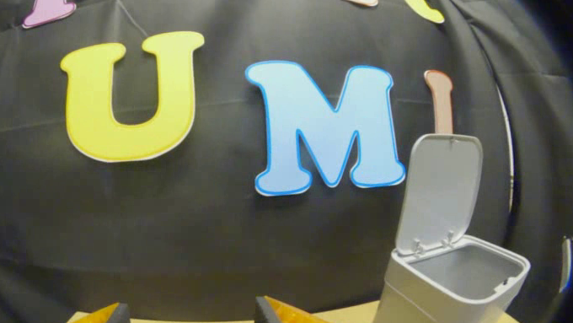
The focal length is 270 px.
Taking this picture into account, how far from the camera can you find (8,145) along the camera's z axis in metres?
0.41

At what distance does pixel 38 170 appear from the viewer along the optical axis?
1.424ft

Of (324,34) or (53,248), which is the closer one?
(53,248)

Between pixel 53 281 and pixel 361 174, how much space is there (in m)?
0.85

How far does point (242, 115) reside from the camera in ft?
1.89

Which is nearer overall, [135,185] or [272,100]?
[135,185]

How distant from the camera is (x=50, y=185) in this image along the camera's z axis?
444 millimetres

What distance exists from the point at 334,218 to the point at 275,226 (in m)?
0.14

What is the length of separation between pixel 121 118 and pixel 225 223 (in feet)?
1.16

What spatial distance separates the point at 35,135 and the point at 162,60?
0.38 meters

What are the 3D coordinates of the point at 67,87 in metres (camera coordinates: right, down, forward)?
(-0.494, -0.224, 0.464)

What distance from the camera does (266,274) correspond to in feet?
1.92

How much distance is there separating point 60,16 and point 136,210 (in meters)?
0.67

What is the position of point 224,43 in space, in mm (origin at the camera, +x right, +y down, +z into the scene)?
(-122, -319, 574)

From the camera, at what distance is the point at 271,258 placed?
0.59m

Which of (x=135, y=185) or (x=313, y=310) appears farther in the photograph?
(x=313, y=310)

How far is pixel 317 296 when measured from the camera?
62.6 centimetres

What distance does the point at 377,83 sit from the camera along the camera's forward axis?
2.206 ft

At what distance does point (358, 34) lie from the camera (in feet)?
2.21

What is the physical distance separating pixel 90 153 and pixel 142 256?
30.0cm

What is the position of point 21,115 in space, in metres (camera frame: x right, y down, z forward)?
(-0.637, -0.159, 0.421)
